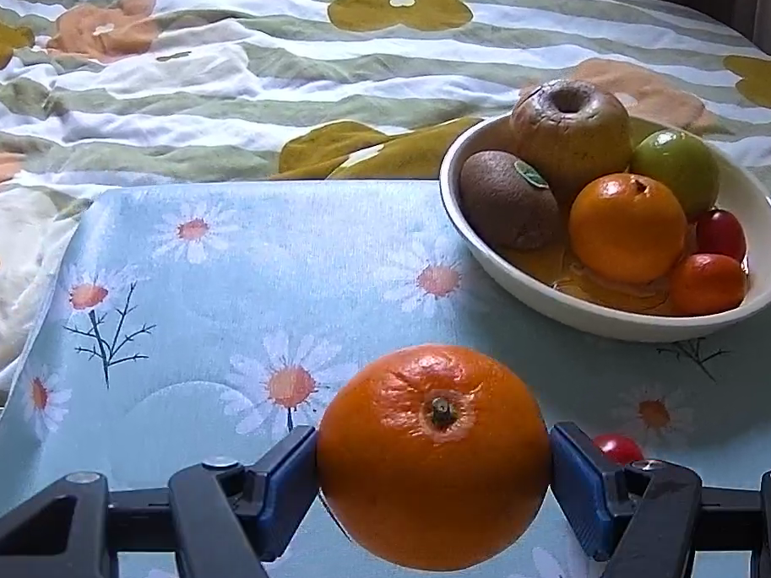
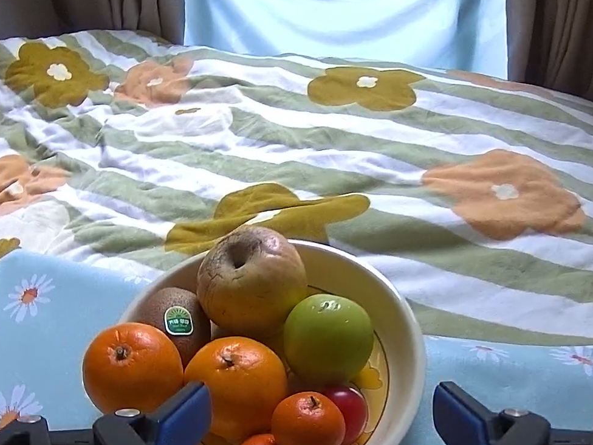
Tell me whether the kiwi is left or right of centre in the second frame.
left
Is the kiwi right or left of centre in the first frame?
right
